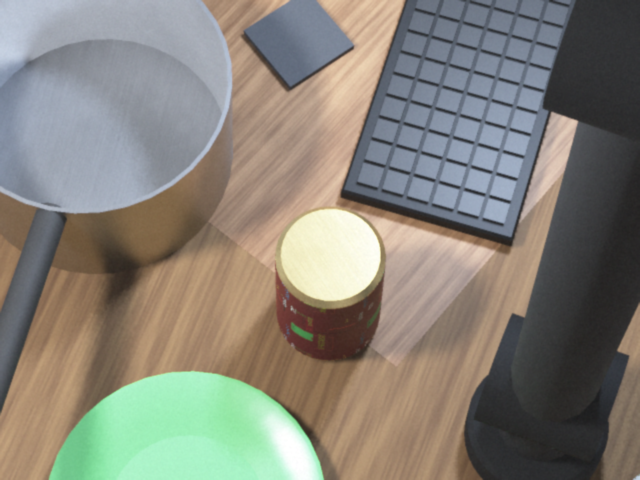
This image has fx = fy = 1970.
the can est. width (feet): 0.2
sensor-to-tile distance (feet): 4.9
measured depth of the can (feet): 4.3
